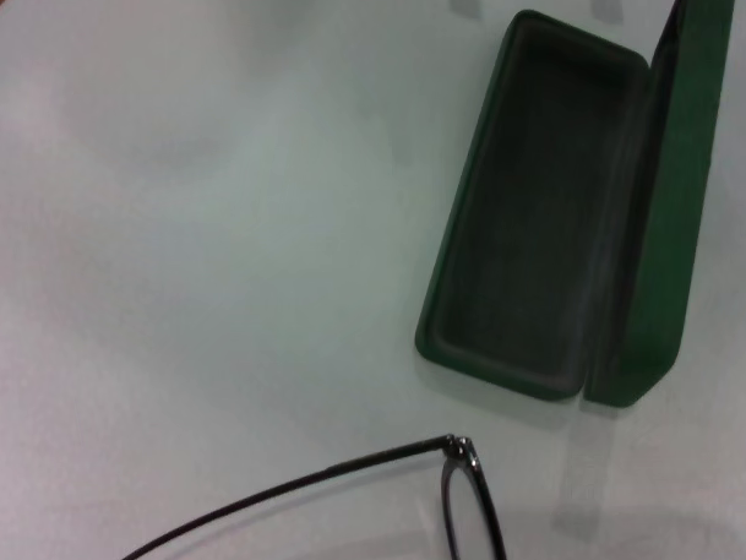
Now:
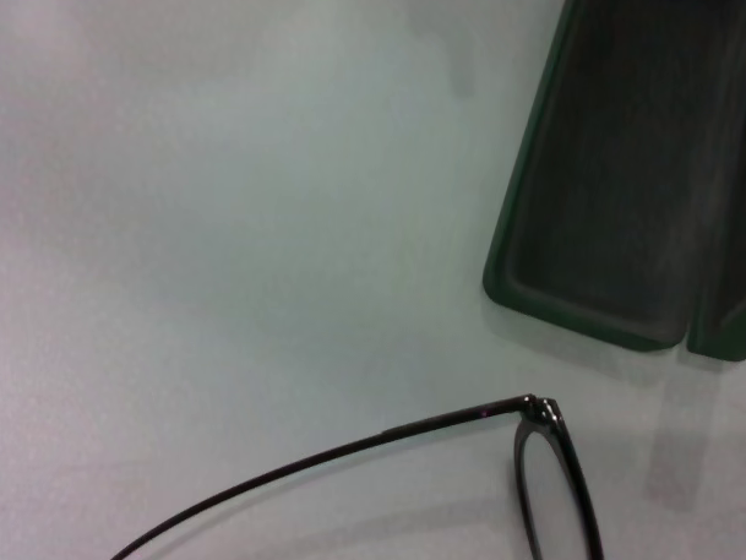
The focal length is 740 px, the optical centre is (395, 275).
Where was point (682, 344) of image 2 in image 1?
[581, 394]
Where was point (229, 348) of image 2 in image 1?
[195, 400]
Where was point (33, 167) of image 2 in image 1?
[26, 243]
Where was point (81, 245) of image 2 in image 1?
[66, 311]
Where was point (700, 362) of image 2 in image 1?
[596, 409]
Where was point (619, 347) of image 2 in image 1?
[530, 397]
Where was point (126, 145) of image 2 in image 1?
[108, 224]
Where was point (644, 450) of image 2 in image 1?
[553, 486]
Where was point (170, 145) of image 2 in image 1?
[147, 224]
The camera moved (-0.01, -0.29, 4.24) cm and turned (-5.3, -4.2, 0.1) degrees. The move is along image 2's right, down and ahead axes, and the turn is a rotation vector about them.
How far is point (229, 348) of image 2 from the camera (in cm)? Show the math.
Same point in image 1: (195, 400)
Lens distortion: small
Without the rotation = (195, 400) rotated by (5.3, 4.2, -0.1) degrees = (254, 329)
Shift in x = 254 - 229 = 25 px
Pixels from centre = 254 - 395 = -141 px
Depth = (focal length * move right - pixels from centre * move ahead) / shift = (740 * (-0.01) - (-141) * 4.24) / 25 = (-7.4 - (-597.84)) / 25 = 590.44 / 25 = 23.6 cm
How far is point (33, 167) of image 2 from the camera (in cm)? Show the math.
Same point in image 1: (26, 243)
Lens distortion: small
Without the rotation = (26, 243) rotated by (5.3, 4.2, -0.1) degrees = (89, 177)
Shift in x = 89 - 33 = 56 px
Pixels from centre = 89 - 395 = -306 px
Depth = (focal length * move right - pixels from centre * move ahead) / shift = (740 * (-0.01) - (-306) * 4.24) / 56 = (-7.4 - (-1297.44)) / 56 = 1290.04 / 56 = 23.0 cm
